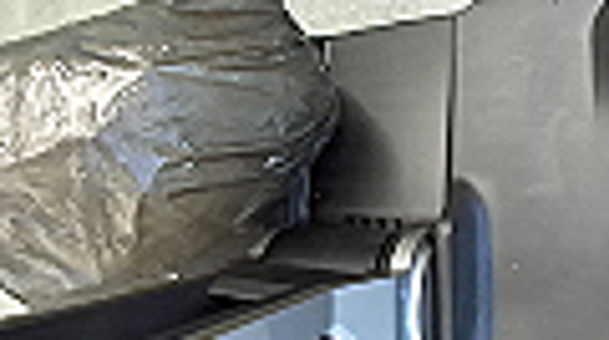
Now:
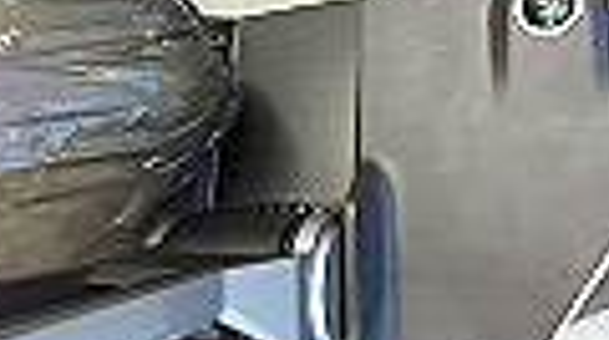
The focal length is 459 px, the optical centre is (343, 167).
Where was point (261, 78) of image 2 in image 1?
[354, 92]
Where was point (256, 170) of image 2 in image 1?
[347, 183]
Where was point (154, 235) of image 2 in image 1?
[257, 247]
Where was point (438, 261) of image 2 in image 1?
[535, 284]
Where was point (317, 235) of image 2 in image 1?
[413, 254]
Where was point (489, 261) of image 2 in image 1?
[590, 287]
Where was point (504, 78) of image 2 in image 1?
out of view
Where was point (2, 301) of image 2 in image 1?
[153, 313]
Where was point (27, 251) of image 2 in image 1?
[156, 259]
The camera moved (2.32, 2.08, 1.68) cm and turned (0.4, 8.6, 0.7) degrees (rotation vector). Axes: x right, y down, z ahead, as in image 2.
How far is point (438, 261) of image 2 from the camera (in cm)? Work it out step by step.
In image 1: (535, 284)
Lens distortion: small
With the camera's turn undone = (535, 284) rotated by (-0.4, -8.6, -0.7) degrees = (460, 280)
Disparity in x = 460 - 438 = 22 px
Pixels from centre = 460 - 343 = 117 px
Depth = (focal length * move right - pixels from centre * move ahead) / disparity = (459 * 2.32 - 117 * 1.68) / 22 = (1064.88 - 196.56) / 22 = 868.32 / 22 = 39.5 cm
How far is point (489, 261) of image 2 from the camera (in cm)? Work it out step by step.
In image 1: (590, 287)
Lens distortion: small
With the camera's turn undone = (590, 287) rotated by (-0.4, -8.6, -0.7) degrees = (509, 280)
Disparity in x = 509 - 489 = 20 px
Pixels from centre = 509 - 343 = 166 px
Depth = (focal length * move right - pixels from centre * move ahead) / disparity = (459 * 2.32 - 166 * 1.68) / 20 = (1064.88 - 278.88) / 20 = 786 / 20 = 39.3 cm
